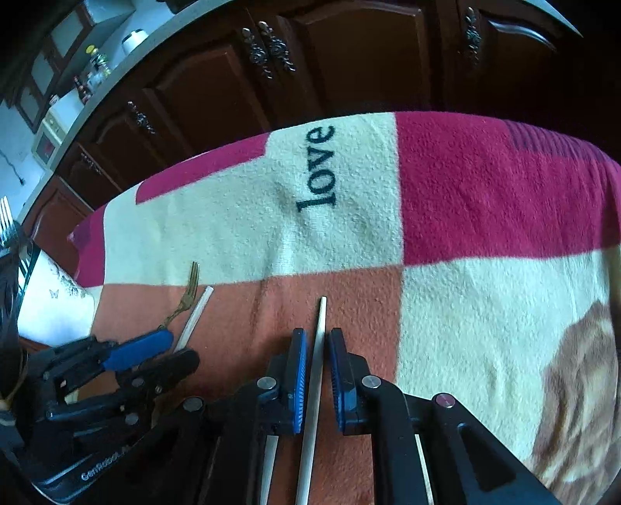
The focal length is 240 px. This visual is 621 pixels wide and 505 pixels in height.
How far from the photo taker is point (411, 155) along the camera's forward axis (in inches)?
4.61

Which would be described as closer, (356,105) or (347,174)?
(347,174)

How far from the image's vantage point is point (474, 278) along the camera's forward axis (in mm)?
109

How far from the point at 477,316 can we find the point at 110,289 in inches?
14.12

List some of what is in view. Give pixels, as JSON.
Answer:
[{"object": "white utensil cup", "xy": [47, 307]}]

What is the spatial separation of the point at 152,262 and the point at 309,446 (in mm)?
206

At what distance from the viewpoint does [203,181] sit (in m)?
0.16

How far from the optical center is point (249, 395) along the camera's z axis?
7.2 cm

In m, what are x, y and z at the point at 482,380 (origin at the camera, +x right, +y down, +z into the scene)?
(0.087, 0.053, 0.092)

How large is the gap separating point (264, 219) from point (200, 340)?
9.4cm

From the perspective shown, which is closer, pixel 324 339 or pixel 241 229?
pixel 324 339

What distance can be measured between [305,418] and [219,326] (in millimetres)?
83

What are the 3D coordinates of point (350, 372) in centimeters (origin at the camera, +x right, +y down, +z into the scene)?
(1.4, 3.6, 8.5)

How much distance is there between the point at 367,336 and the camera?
12.1cm

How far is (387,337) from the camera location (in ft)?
0.39

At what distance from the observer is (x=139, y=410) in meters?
0.08

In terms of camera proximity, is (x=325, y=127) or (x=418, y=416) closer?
(x=418, y=416)

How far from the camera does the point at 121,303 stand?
199mm
